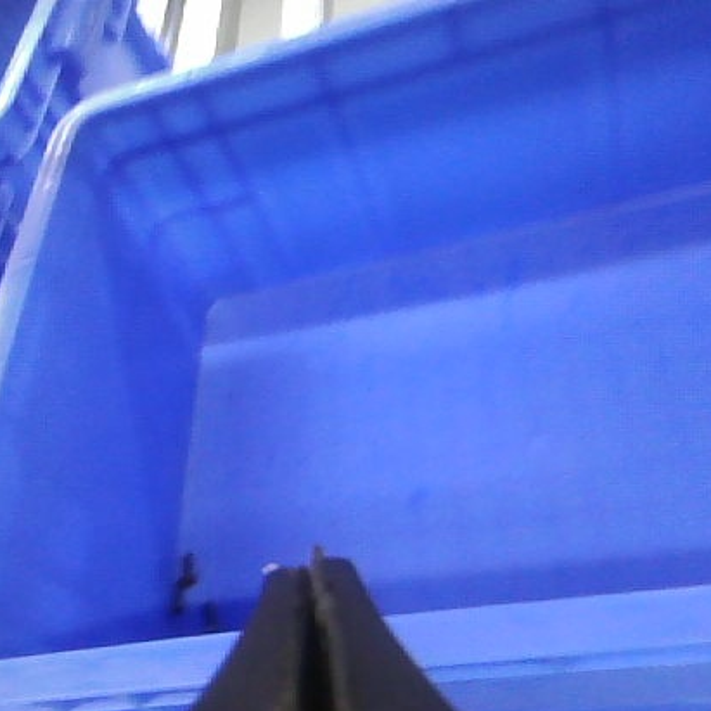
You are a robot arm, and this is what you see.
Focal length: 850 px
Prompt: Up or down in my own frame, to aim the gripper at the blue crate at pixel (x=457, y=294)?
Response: down

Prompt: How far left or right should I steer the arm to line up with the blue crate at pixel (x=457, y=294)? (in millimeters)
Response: right: 91

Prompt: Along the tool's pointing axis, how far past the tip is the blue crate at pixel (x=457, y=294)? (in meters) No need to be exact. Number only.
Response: 0.40

